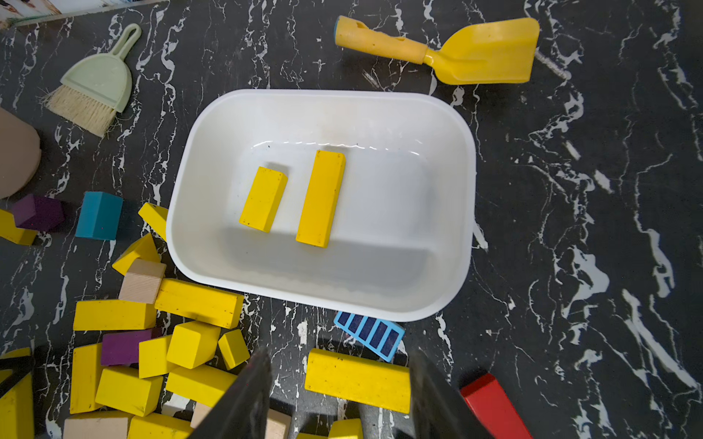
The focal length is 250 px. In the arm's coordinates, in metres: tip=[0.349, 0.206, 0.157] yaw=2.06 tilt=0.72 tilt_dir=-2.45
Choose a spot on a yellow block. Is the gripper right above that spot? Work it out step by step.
Yellow block: at (348, 377)
Where the gripper would land: (367, 319)
Gap right in the picture ≈ -0.017 m
Gap up in the picture ≈ -0.044 m
Picture right, in the arm's axes = (cos(yaw), sin(yaw)) = (cos(2.06), sin(2.06)) = (-0.470, 0.883)
Picture up, in the arm's axes = (-sin(yaw), cos(yaw)) = (-0.883, -0.470)
Move = gap right · picture right + gap up · picture up = -0.017 · (-0.470, 0.883) + (-0.044) · (-0.883, -0.470) = (0.047, 0.006) m
Goal = tip + move = (0.349, 0.206) + (0.047, 0.006) = (0.396, 0.212) m
Length of the move = √(0.047² + 0.006²) = 0.047 m
Lined up (within 0.02 m)? 0.047 ≥ 0.02, so no
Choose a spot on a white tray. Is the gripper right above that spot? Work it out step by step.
White tray: at (391, 267)
Where the gripper would land: (367, 319)
Gap right in the picture ≈ 0.023 m
Gap up in the picture ≈ 0.043 m
Picture right, in the arm's axes = (cos(yaw), sin(yaw)) = (cos(2.06), sin(2.06)) = (-0.470, 0.883)
Picture up, in the arm's axes = (-sin(yaw), cos(yaw)) = (-0.883, -0.470)
Move = gap right · picture right + gap up · picture up = 0.023 · (-0.470, 0.883) + 0.043 · (-0.883, -0.470) = (-0.049, 0.000) m
Goal = tip + move = (0.349, 0.206) + (-0.049, 0.000) = (0.300, 0.206) m
Length of the move = √((-0.049)² + 0.000²) = 0.049 m
Lined up (within 0.02 m)? 0.049 ≥ 0.02, so no
